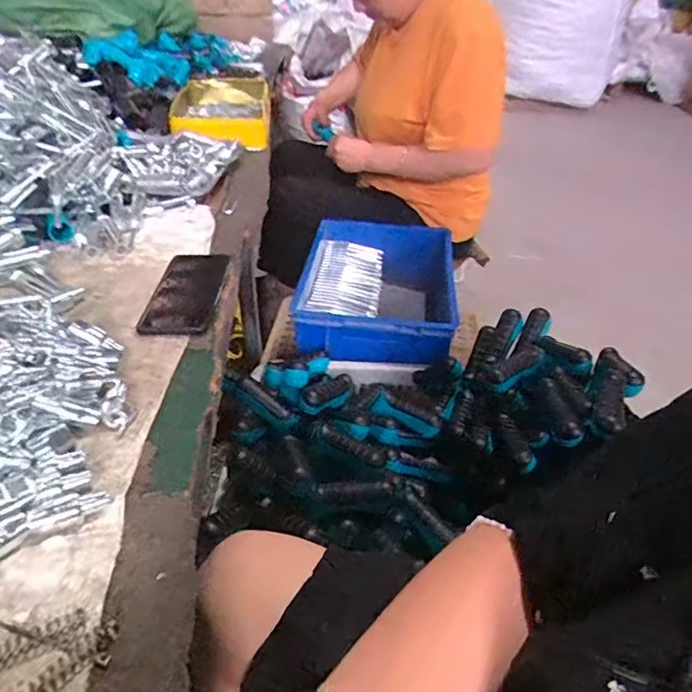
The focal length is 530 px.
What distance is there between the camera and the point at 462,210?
1271 mm

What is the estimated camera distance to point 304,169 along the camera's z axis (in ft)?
4.207

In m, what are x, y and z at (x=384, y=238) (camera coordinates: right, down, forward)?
(0.090, -0.250, 1.234)

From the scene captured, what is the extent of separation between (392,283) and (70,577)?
101.4 cm

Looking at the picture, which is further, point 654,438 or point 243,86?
point 243,86

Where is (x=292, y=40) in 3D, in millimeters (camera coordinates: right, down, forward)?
(-235, -1353, 2347)

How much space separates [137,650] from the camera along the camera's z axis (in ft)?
1.055

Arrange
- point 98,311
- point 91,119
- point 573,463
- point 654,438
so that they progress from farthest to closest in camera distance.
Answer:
point 91,119, point 98,311, point 573,463, point 654,438

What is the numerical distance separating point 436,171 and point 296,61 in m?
1.288

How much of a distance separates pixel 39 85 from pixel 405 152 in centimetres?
69.3

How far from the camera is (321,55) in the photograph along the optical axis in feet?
7.648

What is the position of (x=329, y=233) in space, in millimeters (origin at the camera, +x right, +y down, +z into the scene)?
(-39, -265, 1249)

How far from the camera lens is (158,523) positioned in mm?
393

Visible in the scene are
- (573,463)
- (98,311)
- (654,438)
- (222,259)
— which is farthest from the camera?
(222,259)

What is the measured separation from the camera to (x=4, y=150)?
0.734 m

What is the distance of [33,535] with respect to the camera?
376 millimetres

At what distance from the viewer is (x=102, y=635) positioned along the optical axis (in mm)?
322

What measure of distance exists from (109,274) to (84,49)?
853 millimetres

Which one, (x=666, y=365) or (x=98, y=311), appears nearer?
(x=98, y=311)

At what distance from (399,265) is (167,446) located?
900 millimetres

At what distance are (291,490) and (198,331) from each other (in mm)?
233

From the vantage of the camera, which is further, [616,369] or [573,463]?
[616,369]

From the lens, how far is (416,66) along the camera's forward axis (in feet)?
3.351
